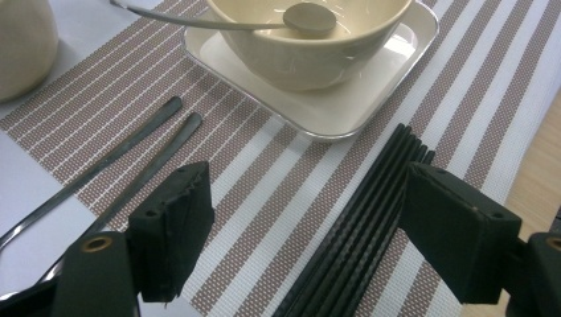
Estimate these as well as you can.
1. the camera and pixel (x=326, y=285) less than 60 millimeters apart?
no
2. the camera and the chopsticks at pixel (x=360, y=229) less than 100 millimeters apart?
no
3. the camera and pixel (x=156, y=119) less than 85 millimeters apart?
no
